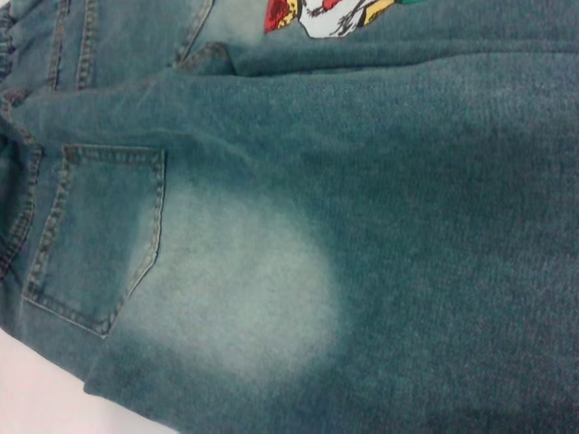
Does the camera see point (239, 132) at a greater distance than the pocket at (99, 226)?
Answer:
No.
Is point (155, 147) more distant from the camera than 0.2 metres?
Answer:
Yes.
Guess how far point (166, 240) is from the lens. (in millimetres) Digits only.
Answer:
309
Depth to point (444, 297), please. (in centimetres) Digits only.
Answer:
21.4
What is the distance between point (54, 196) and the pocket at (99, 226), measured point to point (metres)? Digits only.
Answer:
0.060
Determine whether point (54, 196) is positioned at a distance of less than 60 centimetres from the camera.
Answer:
Yes.
